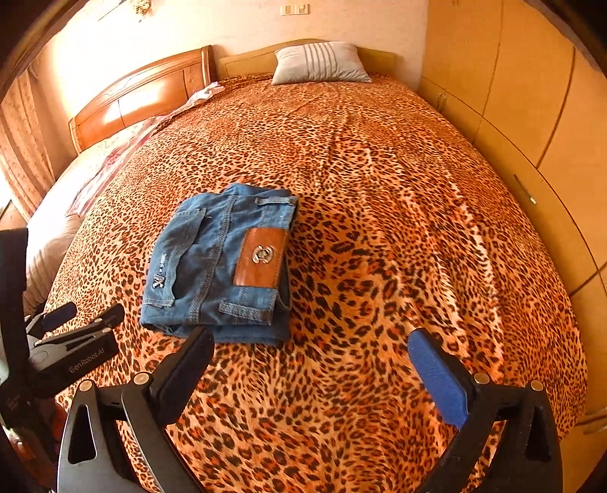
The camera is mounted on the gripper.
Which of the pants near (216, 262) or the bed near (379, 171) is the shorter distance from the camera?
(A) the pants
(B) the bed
(A) the pants
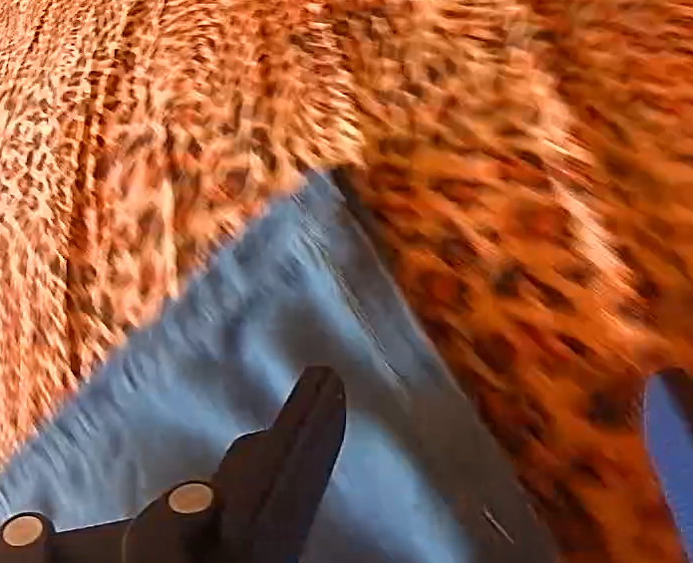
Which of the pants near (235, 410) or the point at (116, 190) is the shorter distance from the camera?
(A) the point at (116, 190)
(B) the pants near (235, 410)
(B) the pants near (235, 410)
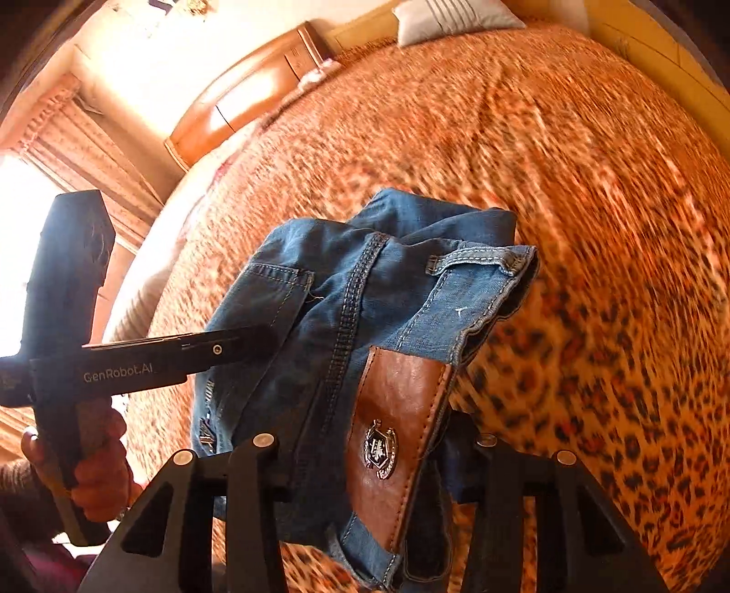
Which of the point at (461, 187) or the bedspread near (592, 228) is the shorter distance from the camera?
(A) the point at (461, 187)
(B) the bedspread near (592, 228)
(B) the bedspread near (592, 228)
